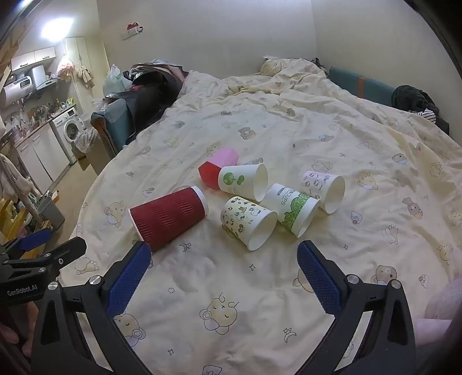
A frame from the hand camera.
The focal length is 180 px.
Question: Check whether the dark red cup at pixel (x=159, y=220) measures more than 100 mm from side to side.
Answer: no

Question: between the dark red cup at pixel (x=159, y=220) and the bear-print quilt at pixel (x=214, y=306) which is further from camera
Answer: The dark red cup, it's more distant.

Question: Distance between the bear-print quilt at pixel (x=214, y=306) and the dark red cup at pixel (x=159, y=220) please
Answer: approx 151 mm

